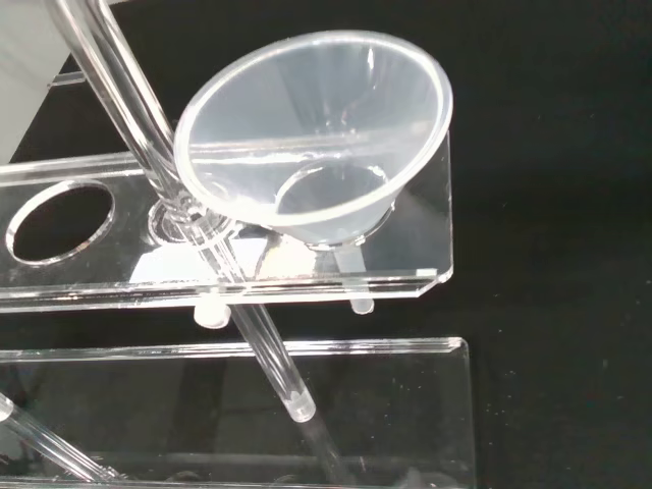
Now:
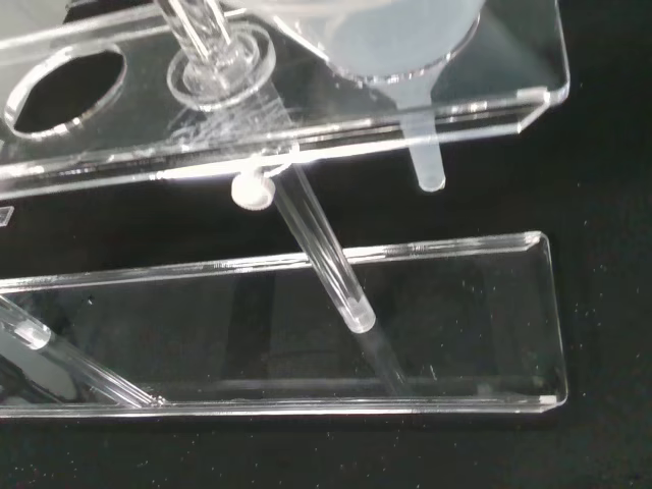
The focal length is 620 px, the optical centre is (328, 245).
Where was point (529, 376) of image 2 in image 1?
[444, 469]
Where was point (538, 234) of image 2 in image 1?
[459, 340]
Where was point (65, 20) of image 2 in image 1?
[47, 98]
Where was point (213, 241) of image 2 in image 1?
[173, 325]
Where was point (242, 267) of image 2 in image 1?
[198, 353]
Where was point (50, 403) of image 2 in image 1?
[8, 475]
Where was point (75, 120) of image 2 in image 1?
[69, 253]
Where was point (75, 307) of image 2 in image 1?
[39, 381]
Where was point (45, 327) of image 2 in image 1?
[8, 400]
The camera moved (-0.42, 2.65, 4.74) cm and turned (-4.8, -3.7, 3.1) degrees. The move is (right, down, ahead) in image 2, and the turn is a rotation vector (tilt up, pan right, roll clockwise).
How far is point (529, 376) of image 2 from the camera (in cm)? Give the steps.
Same point in image 1: (444, 469)
Lens distortion: small
Without the rotation = (444, 469) rotated by (4.8, 3.7, -3.1) degrees = (493, 407)
Parallax in x = 493 − 529 = -36 px
Pixels from centre = 493 − 328 = 165 px
Depth = (focal length × move right − pixels from centre × move ahead) ÷ parallax = (620 × (-0.42) − 165 × 4.74) ÷ (-36) = (-260.4 − 782.1) ÷ (-36) = -1042.5 ÷ (-36) = 29.0 cm
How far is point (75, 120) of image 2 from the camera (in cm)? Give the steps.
Same point in image 1: (69, 253)
Lens distortion: small
Without the rotation = (69, 253) rotated by (4.8, 3.7, -3.1) degrees = (114, 214)
Parallax in y = 214 − 120 = 94 px
Pixels from centre = 214 − 245 = -31 px
Depth = (focal length × move down − pixels from centre × move ahead) ÷ parallax = (620 × 2.65 − (-31) × 4.74) ÷ 94 = (1643 − (-146.94)) ÷ 94 = 1789.94 ÷ 94 = 19.0 cm
